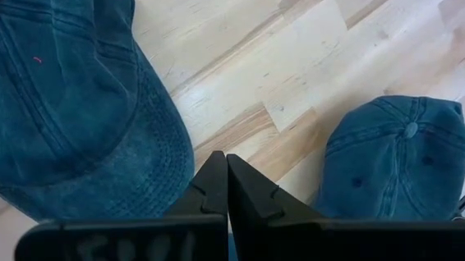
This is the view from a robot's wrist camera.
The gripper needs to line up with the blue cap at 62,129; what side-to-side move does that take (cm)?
left 10.4 cm
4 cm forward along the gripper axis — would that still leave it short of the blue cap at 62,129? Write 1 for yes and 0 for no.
1
